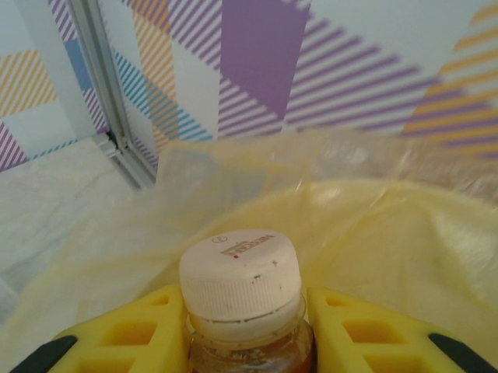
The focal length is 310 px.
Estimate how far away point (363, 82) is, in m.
0.188
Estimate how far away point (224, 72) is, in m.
0.290
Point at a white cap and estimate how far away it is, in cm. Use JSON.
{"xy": [241, 277], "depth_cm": 6.9}
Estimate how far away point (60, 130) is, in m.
0.548
